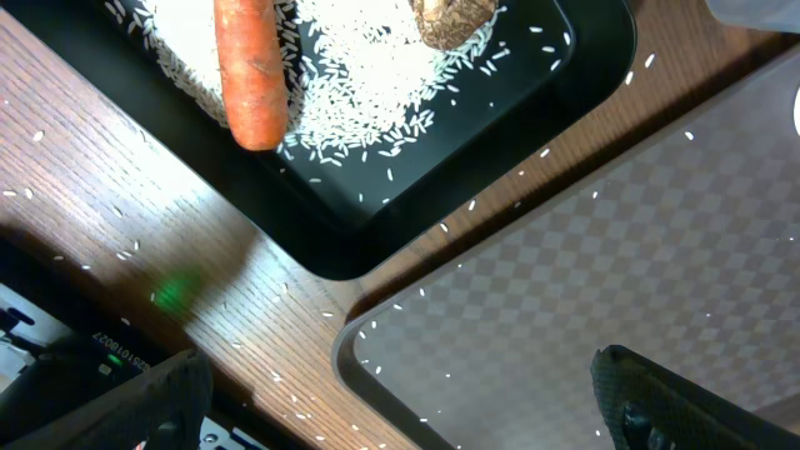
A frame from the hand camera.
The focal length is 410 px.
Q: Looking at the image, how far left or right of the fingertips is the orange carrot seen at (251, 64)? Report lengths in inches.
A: For the orange carrot seen at (251, 64): 2.6 inches to the left.
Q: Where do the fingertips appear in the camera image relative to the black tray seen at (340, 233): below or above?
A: The fingertips appear below the black tray seen at (340, 233) in the camera image.
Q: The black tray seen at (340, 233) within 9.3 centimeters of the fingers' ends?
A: no
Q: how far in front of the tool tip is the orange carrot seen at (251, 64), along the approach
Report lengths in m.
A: About 0.118 meters along the axis.
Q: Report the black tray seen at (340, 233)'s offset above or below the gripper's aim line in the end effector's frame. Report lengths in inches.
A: The up/down move of the end effector in its own frame that lines it up with the black tray seen at (340, 233) is 1.5 inches down.
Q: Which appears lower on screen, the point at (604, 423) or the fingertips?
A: The point at (604, 423) is lower in the 2D image.
